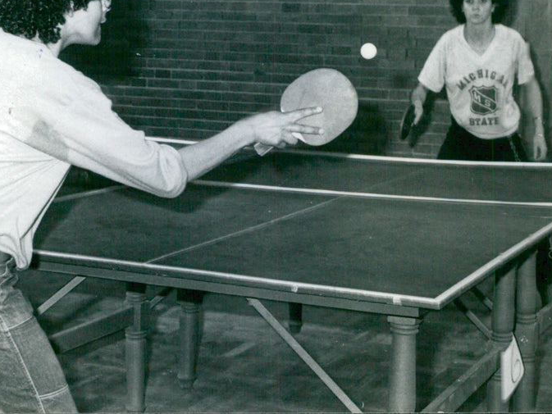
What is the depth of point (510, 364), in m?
3.172
